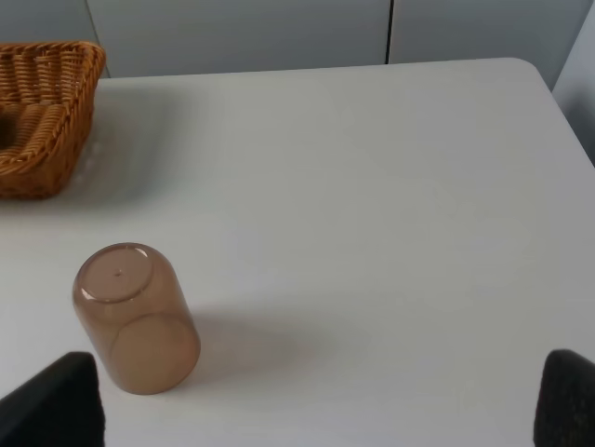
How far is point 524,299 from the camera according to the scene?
0.435 meters

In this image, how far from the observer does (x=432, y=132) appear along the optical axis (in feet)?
1.899

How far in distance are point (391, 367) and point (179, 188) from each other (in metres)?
0.263

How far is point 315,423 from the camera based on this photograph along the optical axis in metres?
0.374

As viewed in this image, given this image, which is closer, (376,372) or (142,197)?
(376,372)

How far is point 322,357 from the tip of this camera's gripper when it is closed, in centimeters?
29.5

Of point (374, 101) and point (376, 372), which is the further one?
point (374, 101)

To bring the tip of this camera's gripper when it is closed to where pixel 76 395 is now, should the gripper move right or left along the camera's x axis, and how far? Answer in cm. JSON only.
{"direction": "left", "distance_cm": 4.5}

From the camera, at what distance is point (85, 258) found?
481mm

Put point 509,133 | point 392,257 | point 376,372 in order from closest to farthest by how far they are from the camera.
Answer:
point 376,372 → point 392,257 → point 509,133

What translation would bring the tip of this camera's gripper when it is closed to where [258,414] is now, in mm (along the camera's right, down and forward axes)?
(-29, 96, 260)

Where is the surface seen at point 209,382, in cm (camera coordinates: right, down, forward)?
(-6.1, 10.9, 39.8)

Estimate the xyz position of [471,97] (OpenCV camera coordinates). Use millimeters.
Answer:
(193, -142, 616)

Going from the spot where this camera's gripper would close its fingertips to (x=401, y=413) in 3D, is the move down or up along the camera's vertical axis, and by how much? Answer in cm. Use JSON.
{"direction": "down", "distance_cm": 9.3}

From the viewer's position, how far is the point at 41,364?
41.3 centimetres

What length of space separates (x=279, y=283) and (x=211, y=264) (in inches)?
2.42

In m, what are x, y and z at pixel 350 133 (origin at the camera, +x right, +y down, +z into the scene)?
(0.057, -0.097, 0.583)

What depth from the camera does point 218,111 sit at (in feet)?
2.031

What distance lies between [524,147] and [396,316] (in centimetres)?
24.4

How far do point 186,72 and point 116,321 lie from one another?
502 mm

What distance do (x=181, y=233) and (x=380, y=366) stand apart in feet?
0.689

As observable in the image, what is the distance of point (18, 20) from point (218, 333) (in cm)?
53.0

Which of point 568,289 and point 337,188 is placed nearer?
point 568,289

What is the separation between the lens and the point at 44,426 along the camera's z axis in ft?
0.308

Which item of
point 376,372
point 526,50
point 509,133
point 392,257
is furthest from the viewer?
point 526,50

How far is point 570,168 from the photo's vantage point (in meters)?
0.534

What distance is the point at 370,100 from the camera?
0.621 m
